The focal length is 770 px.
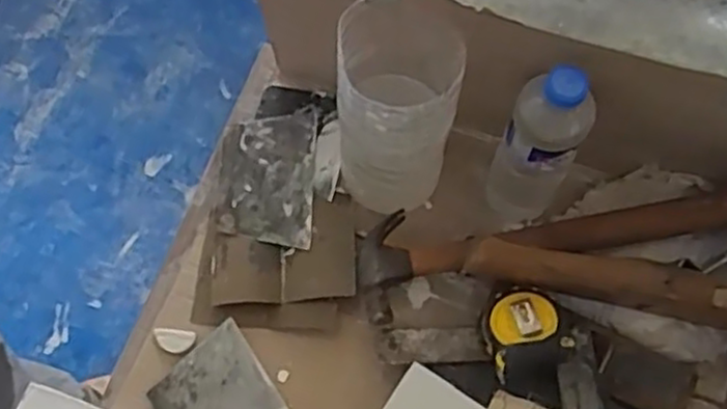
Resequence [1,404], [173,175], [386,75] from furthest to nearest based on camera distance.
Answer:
[173,175], [1,404], [386,75]

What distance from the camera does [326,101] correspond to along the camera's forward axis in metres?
0.804

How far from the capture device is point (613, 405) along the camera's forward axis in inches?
26.76

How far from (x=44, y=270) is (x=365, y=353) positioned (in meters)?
0.798

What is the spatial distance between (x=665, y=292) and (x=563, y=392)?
4.77 inches

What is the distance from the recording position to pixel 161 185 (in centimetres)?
136.0

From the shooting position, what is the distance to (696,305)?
652 millimetres

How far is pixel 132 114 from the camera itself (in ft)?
4.603

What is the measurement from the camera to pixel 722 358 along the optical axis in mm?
706

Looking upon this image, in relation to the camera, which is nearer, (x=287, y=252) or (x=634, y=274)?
(x=634, y=274)

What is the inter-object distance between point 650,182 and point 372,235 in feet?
0.905

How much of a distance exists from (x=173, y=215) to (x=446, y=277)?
725 mm

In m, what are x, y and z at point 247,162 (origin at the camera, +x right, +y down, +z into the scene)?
(-0.117, -0.042, 0.777)

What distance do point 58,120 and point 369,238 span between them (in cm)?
91.7

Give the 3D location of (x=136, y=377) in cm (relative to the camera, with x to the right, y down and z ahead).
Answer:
(-20.7, 15.8, 70.2)

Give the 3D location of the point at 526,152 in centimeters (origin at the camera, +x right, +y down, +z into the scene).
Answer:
(13.1, -4.2, 61.9)

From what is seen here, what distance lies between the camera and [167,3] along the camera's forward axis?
1.529 m

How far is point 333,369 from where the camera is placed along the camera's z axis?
704mm

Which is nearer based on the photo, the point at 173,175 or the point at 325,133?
the point at 325,133

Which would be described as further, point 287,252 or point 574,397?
point 287,252

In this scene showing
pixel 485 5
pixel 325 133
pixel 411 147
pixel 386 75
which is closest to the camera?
pixel 485 5

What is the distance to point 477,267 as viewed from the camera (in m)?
0.654

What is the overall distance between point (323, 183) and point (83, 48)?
895 mm
